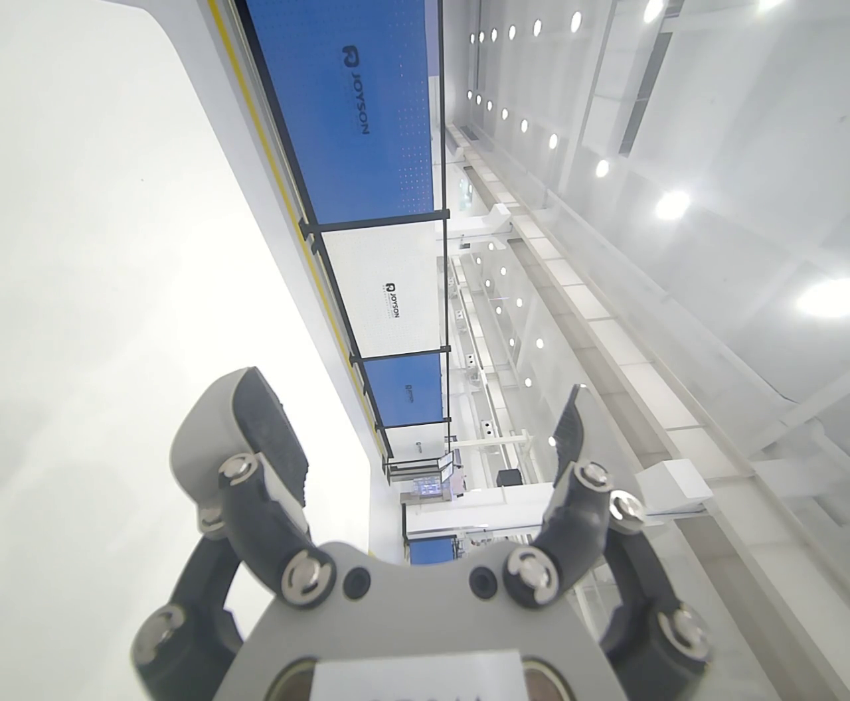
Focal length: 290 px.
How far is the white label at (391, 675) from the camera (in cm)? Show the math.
Physical span: about 3.4 cm
Edges: (314, 675), (523, 675)
Apparent span = 523 - 314 = 209 px
Depth = focal length * physical span / apparent span = 290 * 3.4 / 209 = 4.7 cm
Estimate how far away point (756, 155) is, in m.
2.548
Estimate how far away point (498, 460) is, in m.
4.716
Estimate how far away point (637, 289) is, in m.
3.739
